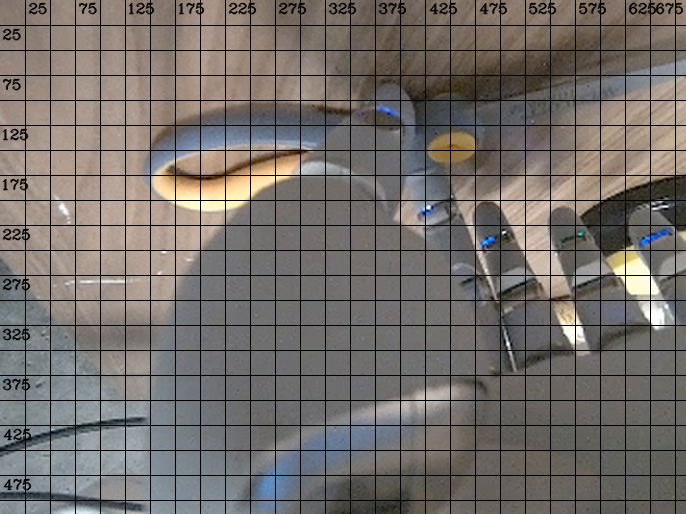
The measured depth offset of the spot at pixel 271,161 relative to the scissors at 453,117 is 34 mm.
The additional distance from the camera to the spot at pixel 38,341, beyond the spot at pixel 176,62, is 643 mm.
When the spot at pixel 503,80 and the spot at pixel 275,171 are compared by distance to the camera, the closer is the spot at pixel 503,80.
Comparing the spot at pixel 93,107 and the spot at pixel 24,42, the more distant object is the spot at pixel 93,107.
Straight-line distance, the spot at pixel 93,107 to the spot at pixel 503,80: 124 mm.
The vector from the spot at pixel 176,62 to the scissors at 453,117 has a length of 79 mm.
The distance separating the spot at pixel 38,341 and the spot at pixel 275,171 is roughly 750 mm.
